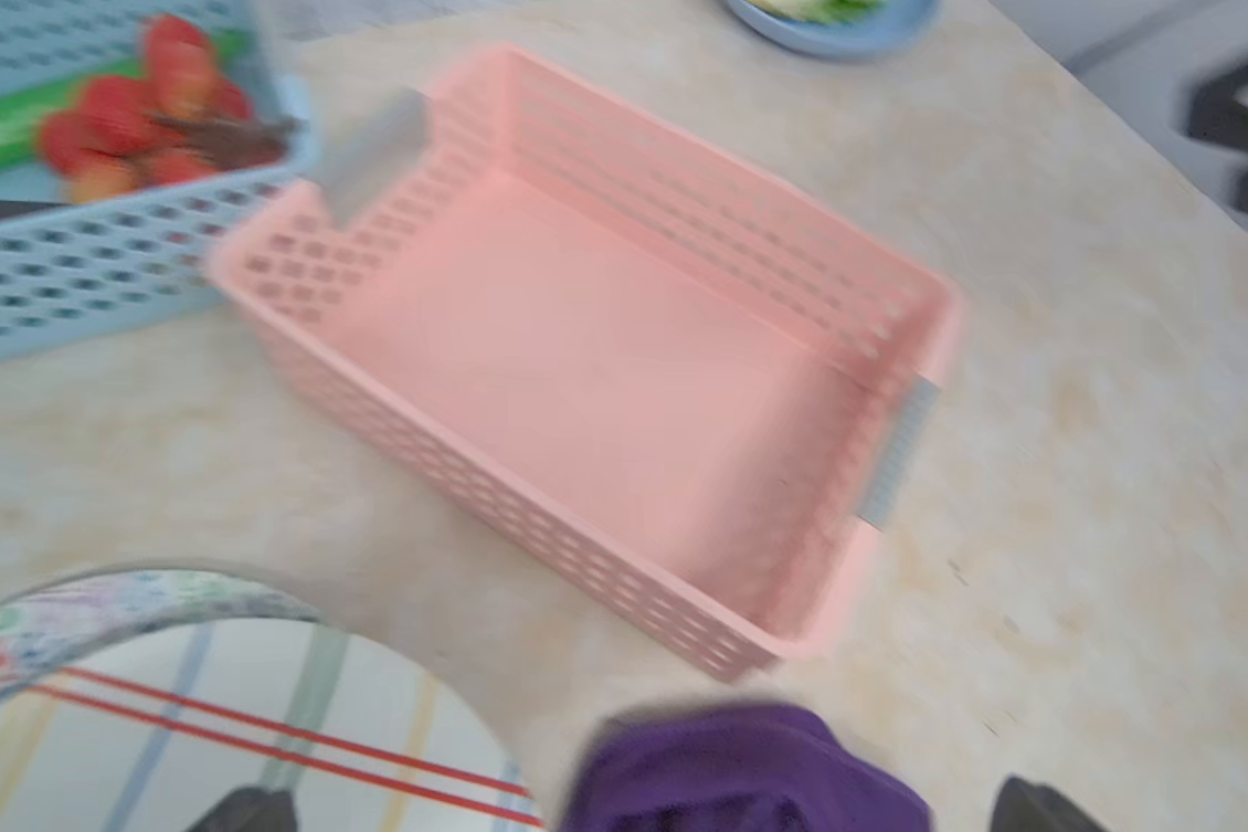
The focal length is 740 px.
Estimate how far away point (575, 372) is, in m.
0.39
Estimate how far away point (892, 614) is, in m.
0.35
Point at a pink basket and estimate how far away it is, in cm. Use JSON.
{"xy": [641, 354], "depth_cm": 40.2}
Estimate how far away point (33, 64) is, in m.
0.43
